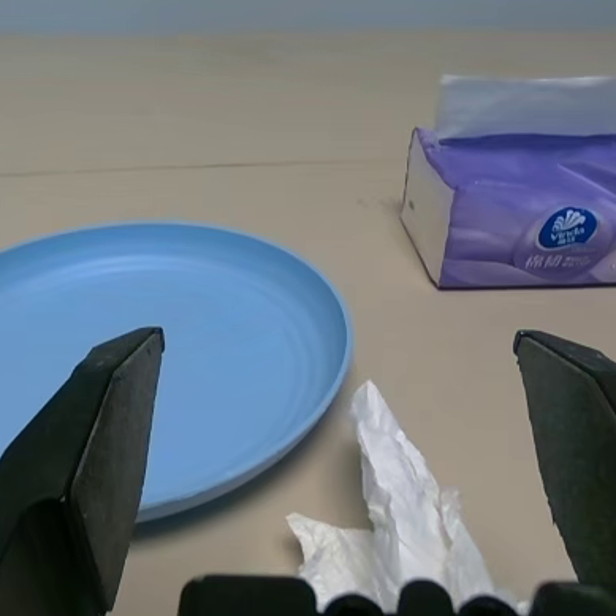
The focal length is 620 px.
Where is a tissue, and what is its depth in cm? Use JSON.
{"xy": [418, 537], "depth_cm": 15.8}
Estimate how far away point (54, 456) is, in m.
0.08
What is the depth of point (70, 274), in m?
0.32
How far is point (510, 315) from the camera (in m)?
0.30
